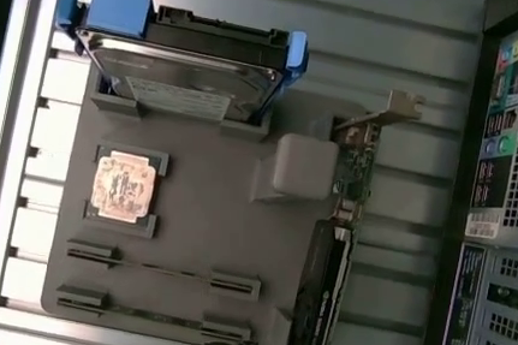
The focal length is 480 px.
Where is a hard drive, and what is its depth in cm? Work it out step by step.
Location: (170, 59)
Edge pixels: (67, 32), (288, 85)
Span in pixels = sqrt((288 - 67)^2 + (85 - 32)^2) = 227 px
Actual span: about 11.2 cm
Depth = focal length * actual span / span in pixels = 480 * 11.2 / 227 = 23.7 cm
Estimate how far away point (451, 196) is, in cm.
35.9
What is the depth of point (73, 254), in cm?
34.1
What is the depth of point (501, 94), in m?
0.342
